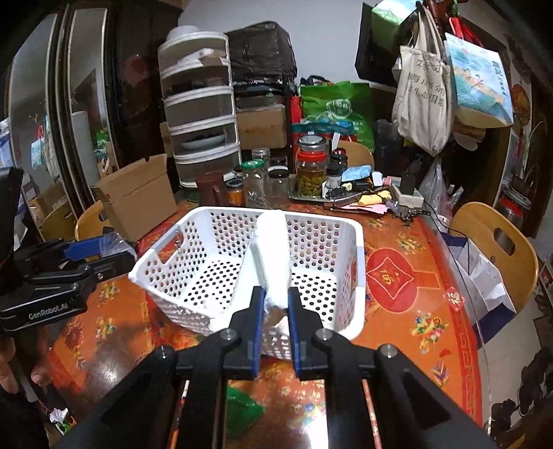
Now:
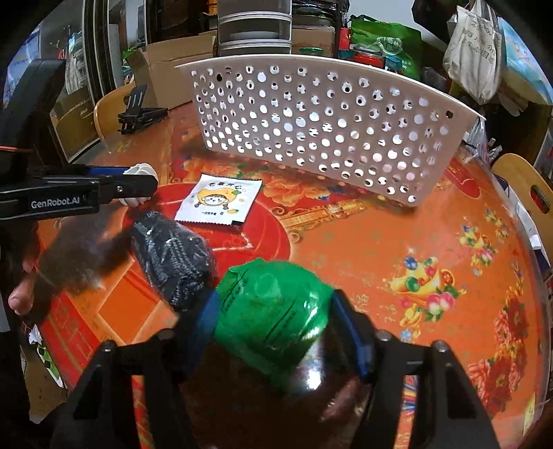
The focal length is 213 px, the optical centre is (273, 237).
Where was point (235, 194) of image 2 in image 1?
hidden
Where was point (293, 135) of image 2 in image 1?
hidden
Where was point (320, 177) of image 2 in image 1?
hidden
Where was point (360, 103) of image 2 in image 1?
hidden
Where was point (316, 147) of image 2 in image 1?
hidden
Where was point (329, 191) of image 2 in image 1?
hidden
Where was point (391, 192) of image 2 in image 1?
hidden
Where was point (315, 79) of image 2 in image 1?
hidden
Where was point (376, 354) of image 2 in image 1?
on the gripper
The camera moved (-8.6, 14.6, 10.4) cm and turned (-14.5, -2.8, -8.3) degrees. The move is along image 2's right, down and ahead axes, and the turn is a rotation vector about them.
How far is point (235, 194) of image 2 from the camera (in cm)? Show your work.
Match in image 1: hidden, so can't triangulate
Depth ≈ 18.4 cm
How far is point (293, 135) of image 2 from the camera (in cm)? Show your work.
Match in image 1: hidden, so can't triangulate
Depth ≈ 17.5 cm
